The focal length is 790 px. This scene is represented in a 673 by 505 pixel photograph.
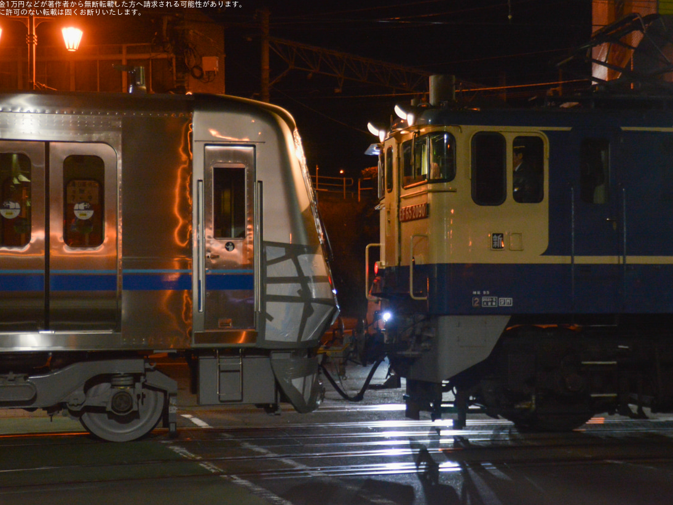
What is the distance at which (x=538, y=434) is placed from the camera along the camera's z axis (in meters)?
9.48

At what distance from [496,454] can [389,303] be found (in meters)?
2.41

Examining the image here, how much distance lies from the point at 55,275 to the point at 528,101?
6.03 m

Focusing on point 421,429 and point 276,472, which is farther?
point 421,429

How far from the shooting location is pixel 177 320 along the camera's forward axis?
8329mm

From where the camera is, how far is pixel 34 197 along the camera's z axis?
26.8ft

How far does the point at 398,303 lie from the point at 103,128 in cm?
395

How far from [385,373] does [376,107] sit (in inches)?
879

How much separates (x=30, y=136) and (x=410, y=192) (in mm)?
4306

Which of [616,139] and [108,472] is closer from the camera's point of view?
[108,472]

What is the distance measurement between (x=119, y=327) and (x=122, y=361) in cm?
40

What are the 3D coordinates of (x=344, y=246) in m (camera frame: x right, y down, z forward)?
(0.35, -0.26, 34.13)

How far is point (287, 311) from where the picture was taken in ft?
28.0

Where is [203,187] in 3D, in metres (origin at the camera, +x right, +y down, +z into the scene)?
(-1.40, -0.69, 8.44)

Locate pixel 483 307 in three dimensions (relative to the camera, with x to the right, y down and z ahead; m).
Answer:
(1.66, 0.62, 8.91)

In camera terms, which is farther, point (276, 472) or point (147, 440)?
point (147, 440)

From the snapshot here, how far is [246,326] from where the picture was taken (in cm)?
847

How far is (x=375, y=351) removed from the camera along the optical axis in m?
9.51

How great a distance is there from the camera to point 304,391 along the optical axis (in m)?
8.62

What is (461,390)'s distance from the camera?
29.9 feet

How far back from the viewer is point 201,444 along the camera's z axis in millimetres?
8843
